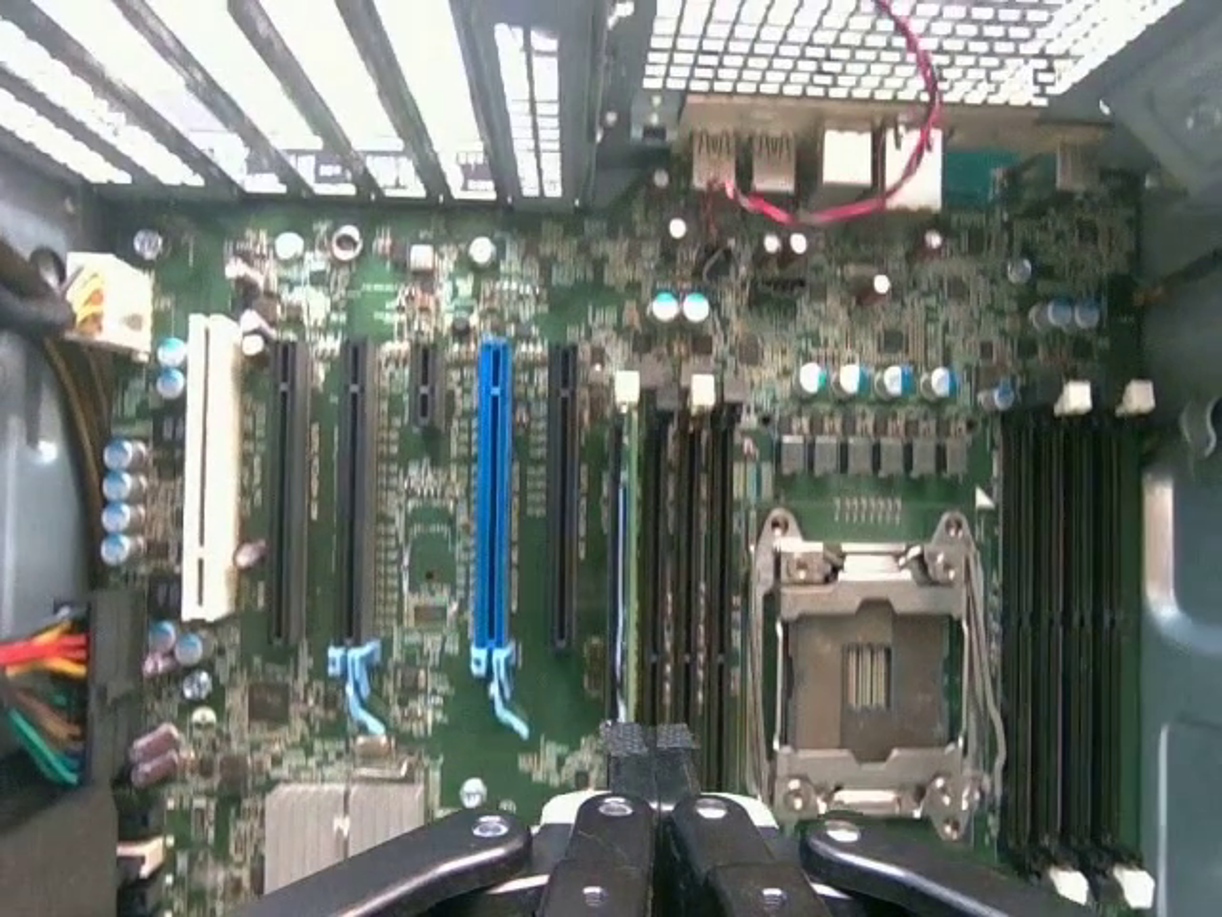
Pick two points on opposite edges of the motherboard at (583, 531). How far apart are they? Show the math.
Real size ≈ 31.7 cm
Edge pixels: (109, 557), (1129, 503)
Size in pixels = sqrt((1129 - 109)^2 + (557 - 503)^2) = 1021 px
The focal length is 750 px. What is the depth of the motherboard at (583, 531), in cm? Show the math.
Depth = focal length * real size / size in pixels = 750 * 31.7 / 1021 = 23.3 cm
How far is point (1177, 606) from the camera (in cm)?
23.6
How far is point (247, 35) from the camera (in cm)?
14.4
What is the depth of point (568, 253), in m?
0.236
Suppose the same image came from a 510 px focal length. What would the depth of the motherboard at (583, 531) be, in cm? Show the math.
Depth = focal length * real size / size in pixels = 510 * 31.7 / 1021 = 15.8 cm
